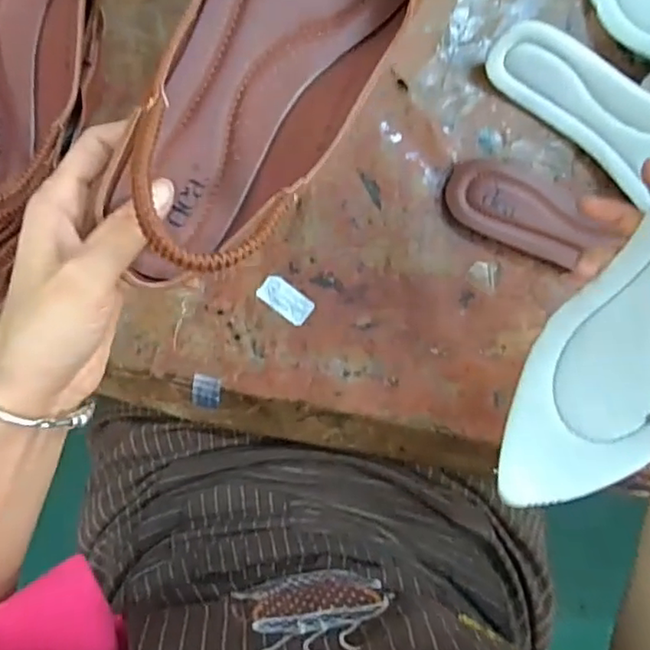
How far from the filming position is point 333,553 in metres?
0.424

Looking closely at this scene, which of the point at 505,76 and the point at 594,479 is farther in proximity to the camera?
the point at 505,76

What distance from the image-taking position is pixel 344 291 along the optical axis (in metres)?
0.444

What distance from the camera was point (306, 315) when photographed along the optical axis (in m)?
0.444

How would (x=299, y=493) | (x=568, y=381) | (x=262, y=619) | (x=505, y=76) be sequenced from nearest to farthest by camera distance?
(x=262, y=619)
(x=568, y=381)
(x=505, y=76)
(x=299, y=493)

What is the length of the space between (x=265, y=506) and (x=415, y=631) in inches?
7.21

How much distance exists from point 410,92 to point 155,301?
24.4 centimetres

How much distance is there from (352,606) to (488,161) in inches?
11.90

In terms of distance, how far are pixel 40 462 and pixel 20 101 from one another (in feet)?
0.669

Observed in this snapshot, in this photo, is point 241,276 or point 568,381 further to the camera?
point 241,276

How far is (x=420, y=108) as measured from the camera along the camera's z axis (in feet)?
1.422

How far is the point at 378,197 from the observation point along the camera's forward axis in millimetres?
439

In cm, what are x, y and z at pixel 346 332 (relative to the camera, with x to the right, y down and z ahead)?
(1.4, 0.3, 44.7)

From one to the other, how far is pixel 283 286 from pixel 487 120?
7.66 inches

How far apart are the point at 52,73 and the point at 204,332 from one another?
202mm

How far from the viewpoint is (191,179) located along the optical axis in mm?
265

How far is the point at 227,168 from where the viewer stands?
0.886 feet

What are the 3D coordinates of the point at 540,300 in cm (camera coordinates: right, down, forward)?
(15.4, -2.1, 45.2)

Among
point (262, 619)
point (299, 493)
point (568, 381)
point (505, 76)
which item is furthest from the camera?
point (299, 493)

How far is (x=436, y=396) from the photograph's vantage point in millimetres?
454

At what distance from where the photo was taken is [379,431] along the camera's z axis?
0.462 metres

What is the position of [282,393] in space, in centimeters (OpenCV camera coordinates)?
(-3.3, 4.7, 45.0)

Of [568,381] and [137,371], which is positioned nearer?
[568,381]
